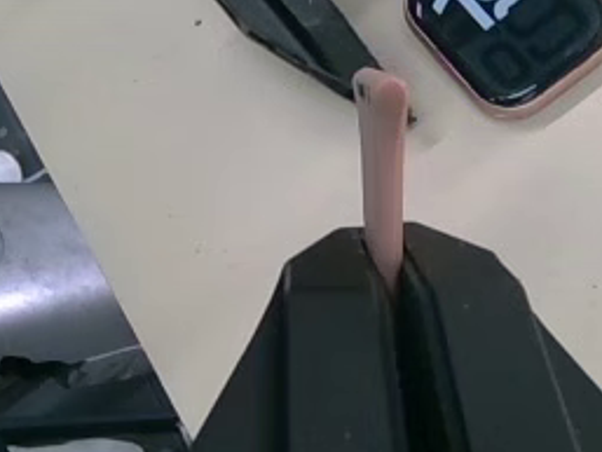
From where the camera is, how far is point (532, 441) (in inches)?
2.60

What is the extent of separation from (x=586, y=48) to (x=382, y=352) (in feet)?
0.462

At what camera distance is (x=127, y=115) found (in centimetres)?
23.6

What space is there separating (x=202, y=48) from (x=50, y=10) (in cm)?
5.6

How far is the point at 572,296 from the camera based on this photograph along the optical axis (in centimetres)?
18.2

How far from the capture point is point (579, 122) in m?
0.193

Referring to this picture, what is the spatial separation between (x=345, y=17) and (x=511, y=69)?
46 mm

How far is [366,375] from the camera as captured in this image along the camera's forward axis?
0.069 meters

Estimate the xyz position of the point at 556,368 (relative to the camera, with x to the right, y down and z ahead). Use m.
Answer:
(0.020, 0.011, 0.073)

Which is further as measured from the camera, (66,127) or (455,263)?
(66,127)

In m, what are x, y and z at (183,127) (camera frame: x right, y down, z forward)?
(-0.029, -0.025, 0.228)

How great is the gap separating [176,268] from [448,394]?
0.153 metres

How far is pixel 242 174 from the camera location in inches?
8.57

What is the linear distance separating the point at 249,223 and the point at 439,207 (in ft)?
0.144

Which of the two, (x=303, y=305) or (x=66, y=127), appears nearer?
(x=303, y=305)

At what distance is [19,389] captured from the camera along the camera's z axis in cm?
50.1

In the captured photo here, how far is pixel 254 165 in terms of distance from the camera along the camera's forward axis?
217 mm

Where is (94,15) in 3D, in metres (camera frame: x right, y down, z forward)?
(-0.058, -0.059, 0.253)

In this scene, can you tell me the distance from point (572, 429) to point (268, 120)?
0.523 ft

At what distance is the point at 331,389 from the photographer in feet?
0.222
